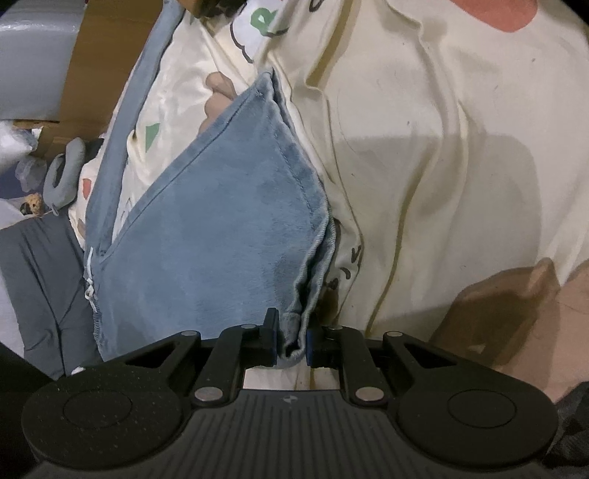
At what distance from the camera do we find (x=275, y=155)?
0.586ft

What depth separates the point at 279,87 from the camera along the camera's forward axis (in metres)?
0.171

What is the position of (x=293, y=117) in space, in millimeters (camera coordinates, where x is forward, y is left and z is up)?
(167, -1, 89)

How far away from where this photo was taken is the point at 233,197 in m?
0.212

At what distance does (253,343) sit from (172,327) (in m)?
0.266

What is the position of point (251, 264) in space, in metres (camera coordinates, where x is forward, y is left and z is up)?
(0.202, 0.030, -0.010)

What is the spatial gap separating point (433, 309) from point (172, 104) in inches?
14.16

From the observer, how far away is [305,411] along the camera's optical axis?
0.051m

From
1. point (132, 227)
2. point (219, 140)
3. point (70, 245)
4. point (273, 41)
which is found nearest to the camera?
point (273, 41)

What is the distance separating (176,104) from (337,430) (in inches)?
14.19

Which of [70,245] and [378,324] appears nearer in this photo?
[378,324]

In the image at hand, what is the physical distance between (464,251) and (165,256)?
307 mm

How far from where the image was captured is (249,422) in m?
0.047

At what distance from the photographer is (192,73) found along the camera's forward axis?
25.3 centimetres

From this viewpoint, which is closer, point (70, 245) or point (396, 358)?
point (396, 358)

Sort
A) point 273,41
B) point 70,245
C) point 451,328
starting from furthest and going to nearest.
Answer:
point 70,245
point 273,41
point 451,328

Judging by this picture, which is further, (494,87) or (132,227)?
(132,227)

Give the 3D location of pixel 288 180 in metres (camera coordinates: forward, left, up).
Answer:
(0.174, 0.003, 0.046)

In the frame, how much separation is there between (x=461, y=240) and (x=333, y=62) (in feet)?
0.427

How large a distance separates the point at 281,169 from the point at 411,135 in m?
0.088

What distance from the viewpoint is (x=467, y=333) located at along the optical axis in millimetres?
95

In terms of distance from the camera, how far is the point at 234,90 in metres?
0.203

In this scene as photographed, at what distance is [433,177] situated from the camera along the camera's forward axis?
4.44 inches
